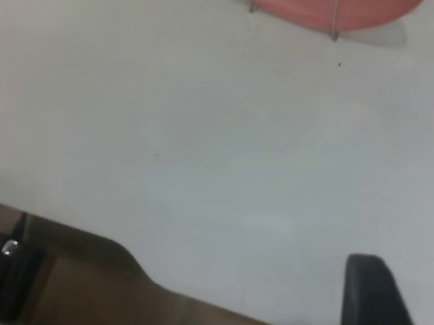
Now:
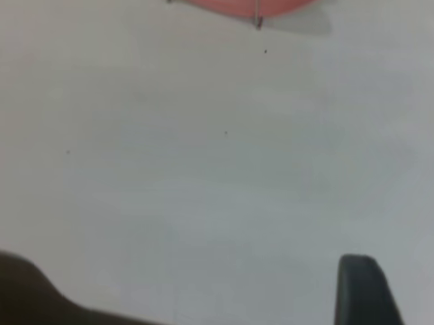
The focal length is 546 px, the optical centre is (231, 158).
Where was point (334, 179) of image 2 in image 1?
[394, 194]
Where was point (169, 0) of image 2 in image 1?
[251, 11]
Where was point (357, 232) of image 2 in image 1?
[410, 245]
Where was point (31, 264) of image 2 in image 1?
[126, 251]
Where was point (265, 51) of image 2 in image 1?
[339, 64]
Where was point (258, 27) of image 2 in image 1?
[335, 40]
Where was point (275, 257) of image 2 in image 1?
[332, 263]
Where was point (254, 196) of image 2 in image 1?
[317, 205]
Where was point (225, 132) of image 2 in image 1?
[295, 143]
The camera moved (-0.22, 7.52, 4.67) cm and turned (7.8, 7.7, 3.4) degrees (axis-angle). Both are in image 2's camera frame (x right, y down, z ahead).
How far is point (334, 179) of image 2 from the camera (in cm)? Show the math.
Match in image 1: (394, 194)
Lens distortion: small
Without the rotation = (394, 194) rotated by (-7.8, -7.7, -3.4) degrees = (323, 260)
Disparity in y = 260 - 179 = 81 px
Pixels from centre = 260 - 158 = 102 px
Depth = (focal length × move down - pixels from centre × move ahead) / disparity = (546 × 7.52 - 102 × 4.67) / 81 = (4105.92 - 476.34) / 81 = 3629.58 / 81 = 44.8 cm
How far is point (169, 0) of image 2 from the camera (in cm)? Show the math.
Match in image 1: (251, 11)
Lens distortion: small
Without the rotation = (251, 11) rotated by (-7.8, -7.7, -3.4) degrees = (171, 89)
Disparity in y = 89 - 0 = 89 px
Pixels from centre = 89 - 158 = -69 px
Depth = (focal length × move down - pixels from centre × move ahead) / disparity = (546 × 7.52 - (-69) × 4.67) / 89 = (4105.92 - (-322.23)) / 89 = 4428.15 / 89 = 49.8 cm
